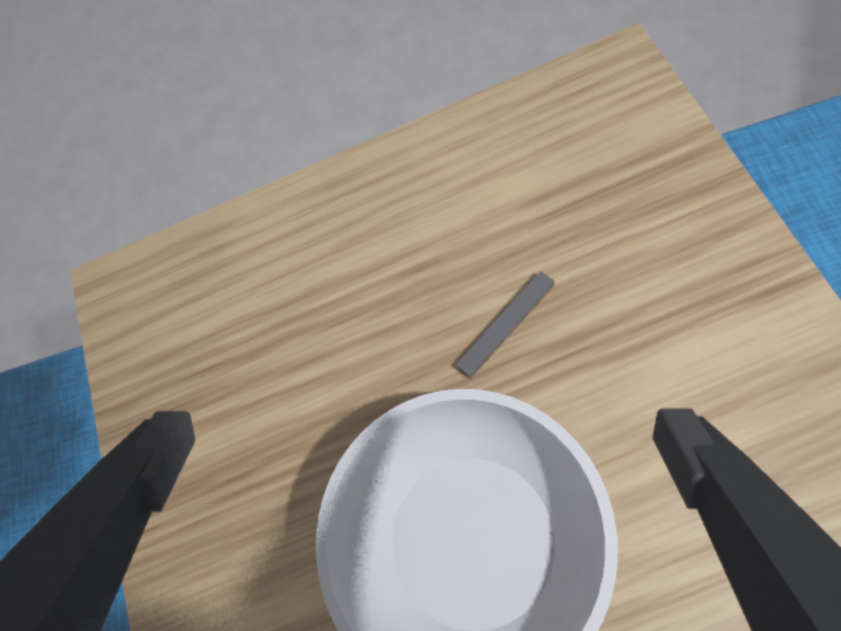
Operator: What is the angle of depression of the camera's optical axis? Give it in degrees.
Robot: 66
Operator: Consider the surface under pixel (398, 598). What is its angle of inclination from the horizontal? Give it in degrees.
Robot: 40
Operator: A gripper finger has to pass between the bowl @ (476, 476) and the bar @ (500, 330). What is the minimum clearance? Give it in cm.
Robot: 3
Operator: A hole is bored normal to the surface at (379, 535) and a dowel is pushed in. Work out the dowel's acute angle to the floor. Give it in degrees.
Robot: 48
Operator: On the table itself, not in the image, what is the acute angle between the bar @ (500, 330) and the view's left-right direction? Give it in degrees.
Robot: 47
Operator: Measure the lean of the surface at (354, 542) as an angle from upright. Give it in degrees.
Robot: 28
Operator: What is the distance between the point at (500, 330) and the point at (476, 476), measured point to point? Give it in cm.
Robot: 7
